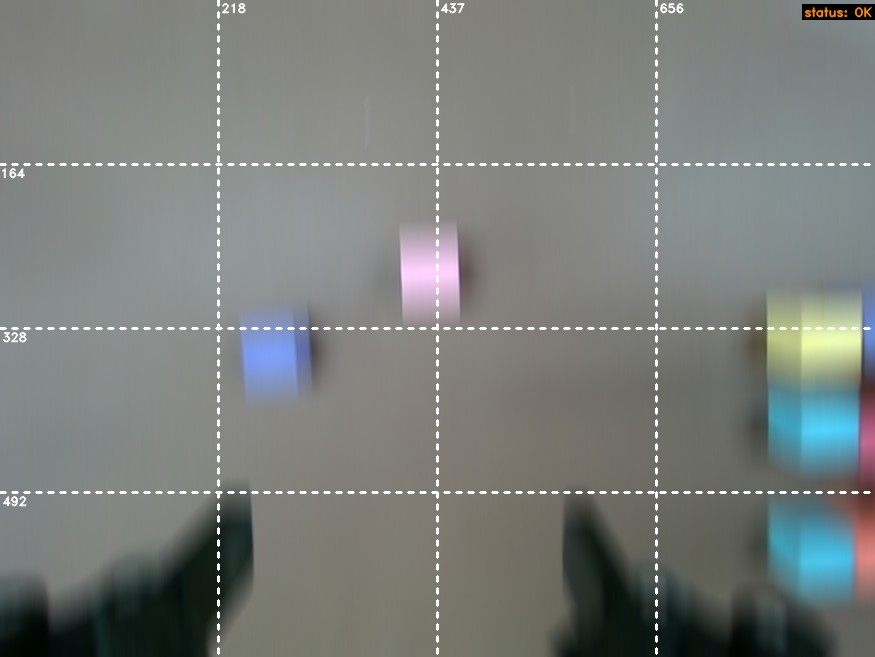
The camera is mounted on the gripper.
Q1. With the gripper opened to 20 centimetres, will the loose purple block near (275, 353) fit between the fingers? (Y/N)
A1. Y

